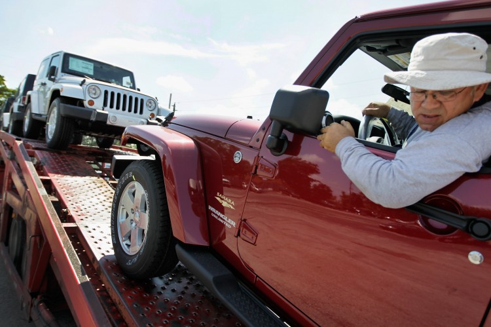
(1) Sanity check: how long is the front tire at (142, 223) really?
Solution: Roughly 0.82 m
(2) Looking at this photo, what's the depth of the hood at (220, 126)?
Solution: Roughly 3.17 m
